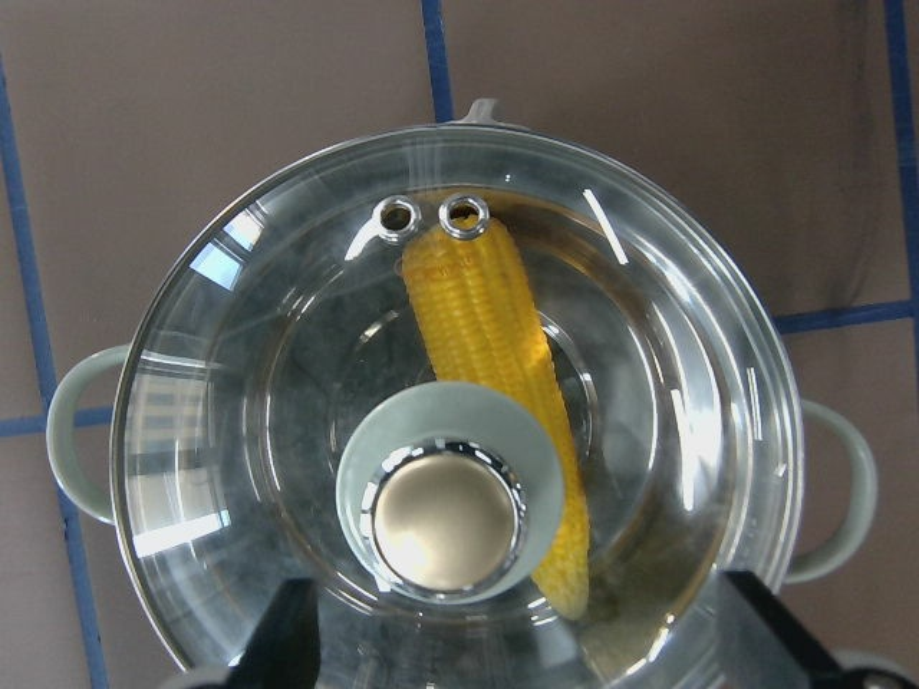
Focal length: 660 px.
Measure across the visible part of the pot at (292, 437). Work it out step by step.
Real span ≈ 24.3 cm
Opposite edges: (176, 660), (728, 257)
Apparent span = sqrt((728 - 176)^2 + (660 - 257)^2) = 683 px
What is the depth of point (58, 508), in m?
0.381
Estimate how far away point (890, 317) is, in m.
0.363
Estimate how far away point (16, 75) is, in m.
0.363
